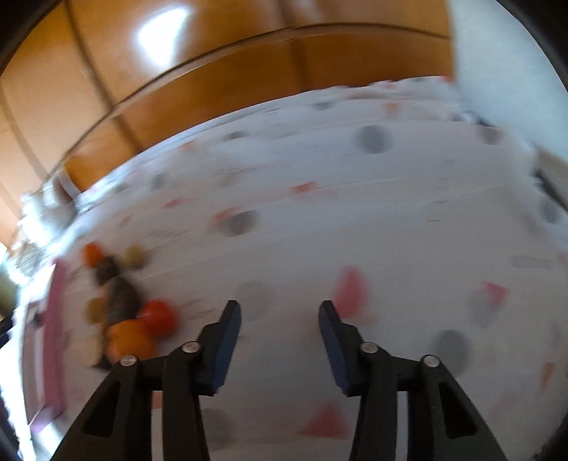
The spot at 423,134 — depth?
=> 15.7 centimetres
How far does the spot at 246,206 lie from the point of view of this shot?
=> 21.1 centimetres
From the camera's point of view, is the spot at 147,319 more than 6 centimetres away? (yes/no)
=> Yes
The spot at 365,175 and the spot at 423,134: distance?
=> 7.8 centimetres
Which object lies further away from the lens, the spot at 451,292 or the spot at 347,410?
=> The spot at 451,292
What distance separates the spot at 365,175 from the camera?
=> 19.4 centimetres
